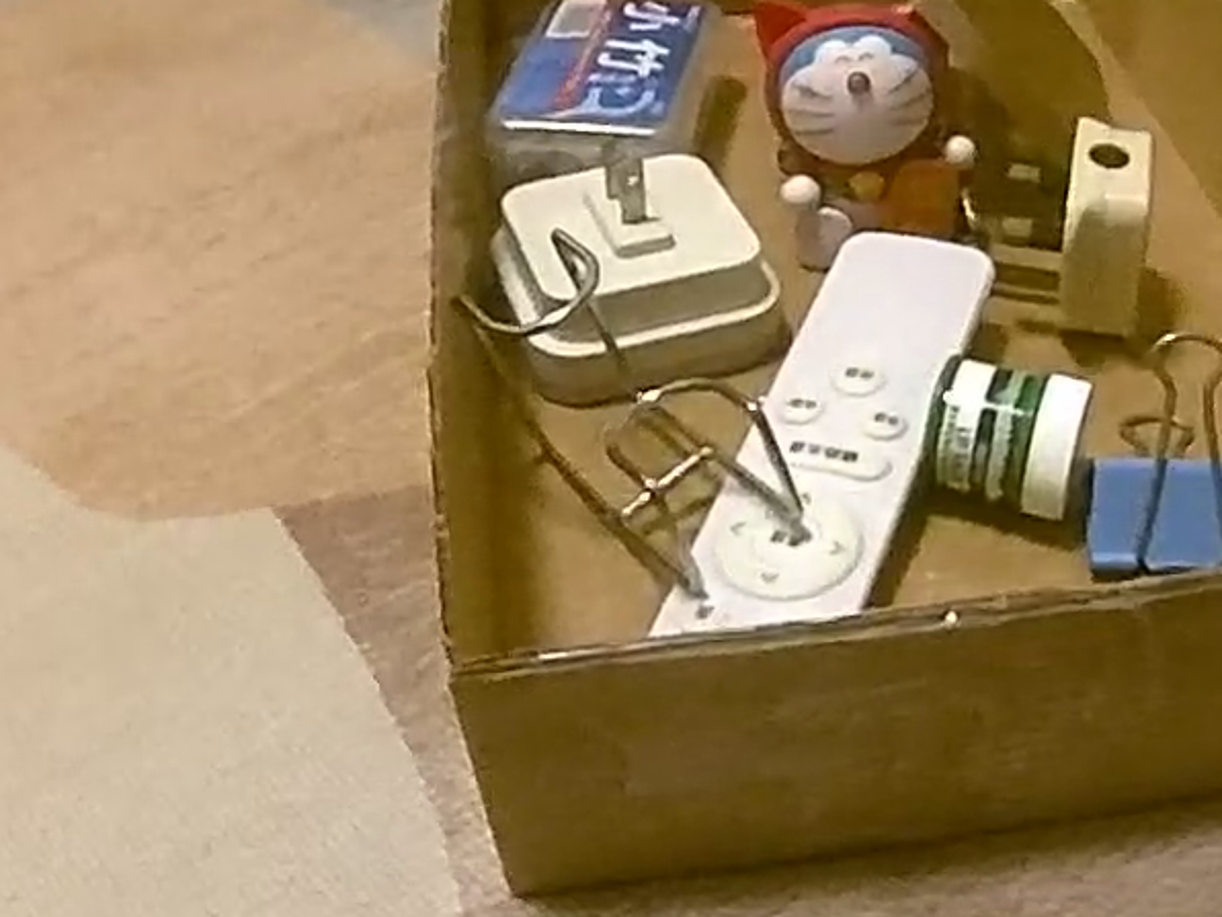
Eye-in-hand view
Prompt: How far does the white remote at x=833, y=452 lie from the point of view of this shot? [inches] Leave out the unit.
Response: 12.9

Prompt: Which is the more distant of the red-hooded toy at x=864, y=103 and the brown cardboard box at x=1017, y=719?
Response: red-hooded toy

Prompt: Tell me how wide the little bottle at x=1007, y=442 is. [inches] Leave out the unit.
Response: 1.3

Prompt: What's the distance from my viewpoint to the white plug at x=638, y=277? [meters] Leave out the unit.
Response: 0.353

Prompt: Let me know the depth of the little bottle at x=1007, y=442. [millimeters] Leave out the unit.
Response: 317

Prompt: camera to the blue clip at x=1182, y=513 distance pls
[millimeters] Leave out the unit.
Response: 318

